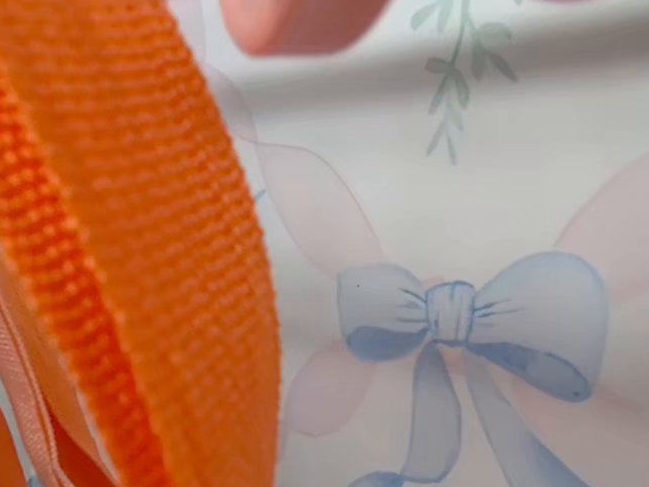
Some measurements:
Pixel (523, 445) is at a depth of 32 centimeters.
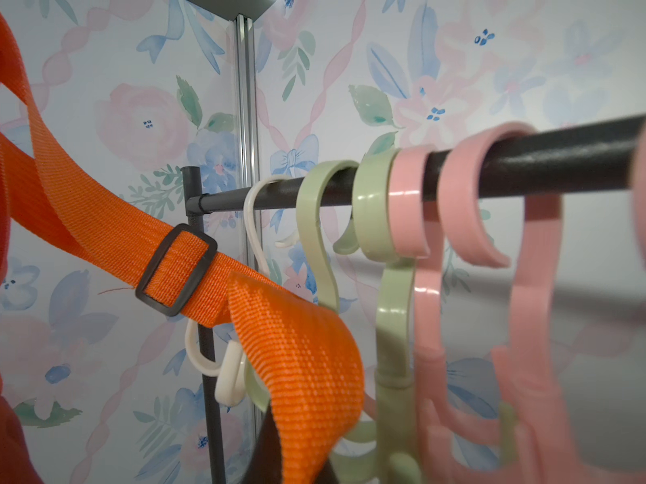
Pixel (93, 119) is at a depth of 40 centimeters.
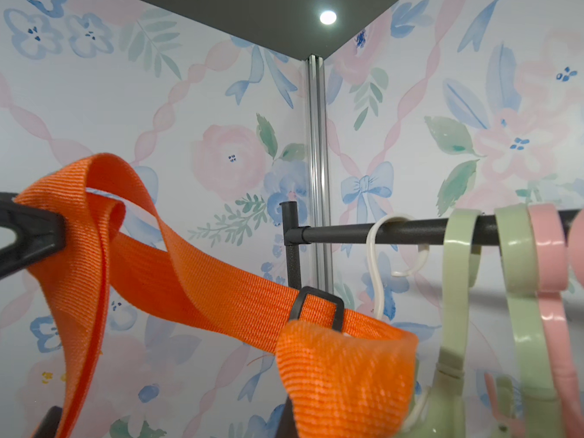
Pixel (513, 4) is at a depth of 35 centimeters.
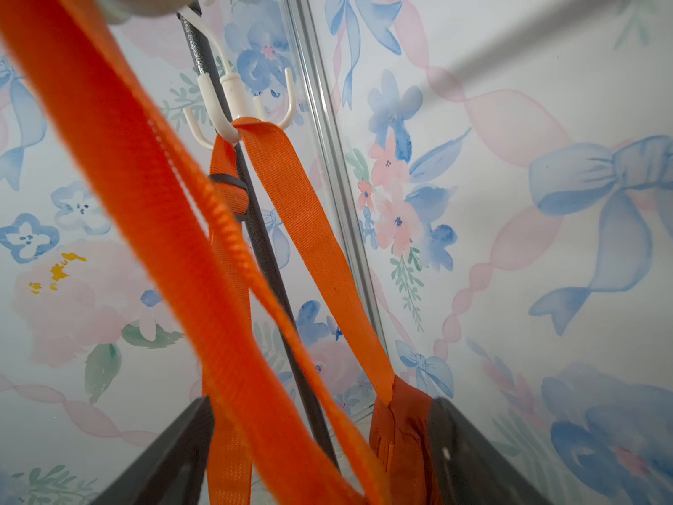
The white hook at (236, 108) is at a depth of 20 centimeters.
